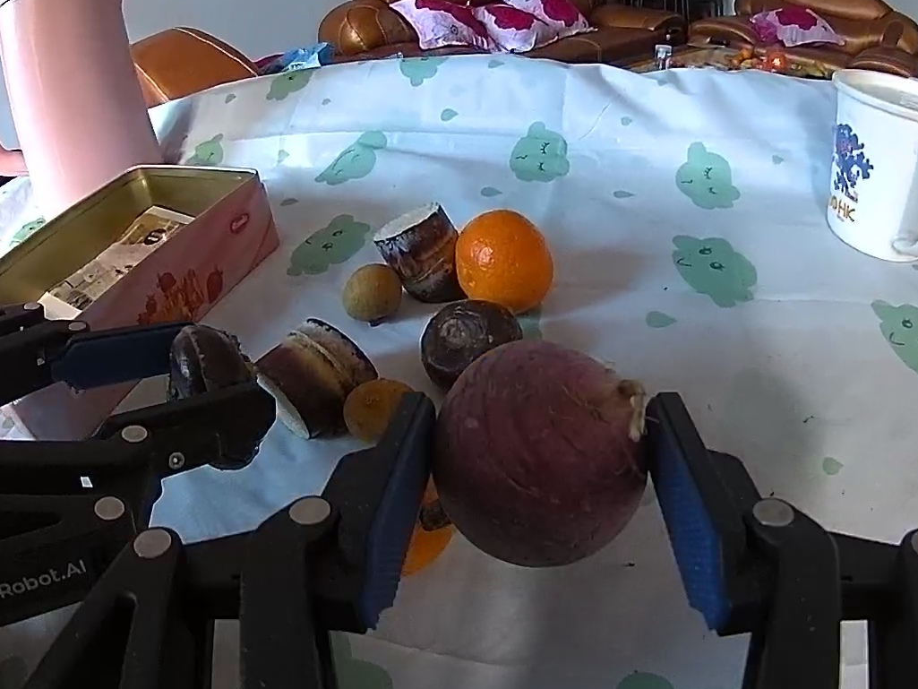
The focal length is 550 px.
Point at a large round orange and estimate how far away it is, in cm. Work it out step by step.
Location: (502, 254)
Edge pixels: (456, 242), (553, 275)
Size in the image = √((553 - 456)² + (275 - 242)²) = 102 px
Actual size ≈ 4.5 cm
Distance from the camera = focal length · actual size / size in the image = 550 · 4.5 / 102 = 24.3 cm
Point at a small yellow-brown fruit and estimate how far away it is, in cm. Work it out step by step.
Location: (373, 290)
Edge pixels: (372, 264), (372, 324)
Size in the image = 324 - 264 = 60 px
Actual size ≈ 2.8 cm
Distance from the camera = focal length · actual size / size in the image = 550 · 2.8 / 60 = 25.7 cm
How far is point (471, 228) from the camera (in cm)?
24.6
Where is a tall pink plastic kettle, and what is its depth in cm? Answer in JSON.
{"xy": [90, 97], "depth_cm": 33.0}
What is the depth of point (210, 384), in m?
0.136
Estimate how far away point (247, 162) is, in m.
0.430
